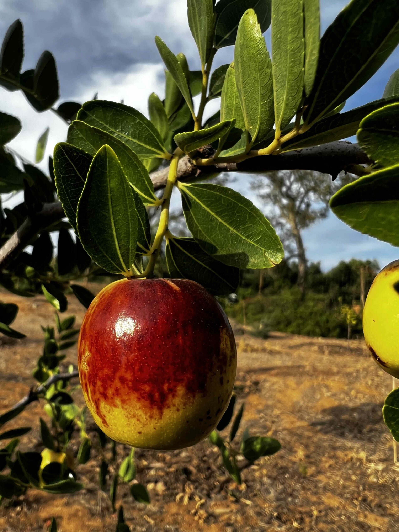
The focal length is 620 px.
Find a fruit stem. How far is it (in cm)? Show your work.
Position in the image: (163, 215)
Endpoints: (148, 276), (179, 148)
Size in the image = √((179 − 148)² + (276 − 148)²) = 132 px
Actual size ≈ 3.3 cm
Depth = focal length × actual size ÷ size in the image = 620 × 3.3 ÷ 132 = 15.5 cm
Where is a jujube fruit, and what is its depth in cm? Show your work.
Position in the image: (156, 362)
Endpoints: (144, 280), (168, 448)
Size in the image = √((168 − 144)² + (448 − 280)²) = 170 px
Actual size ≈ 3.9 cm
Depth = focal length × actual size ÷ size in the image = 620 × 3.9 ÷ 170 = 14.2 cm
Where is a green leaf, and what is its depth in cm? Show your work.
Position in the image: (254, 77)
Endpoints: (247, 11), (260, 141)
Size in the image = √((260 − 247)² + (141 − 11)²) = 131 px
Actual size ≈ 2.8 cm
Depth = focal length × actual size ÷ size in the image = 620 × 2.8 ÷ 131 = 13.3 cm
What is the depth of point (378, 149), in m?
0.115
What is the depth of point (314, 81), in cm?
12.5
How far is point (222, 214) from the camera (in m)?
0.151
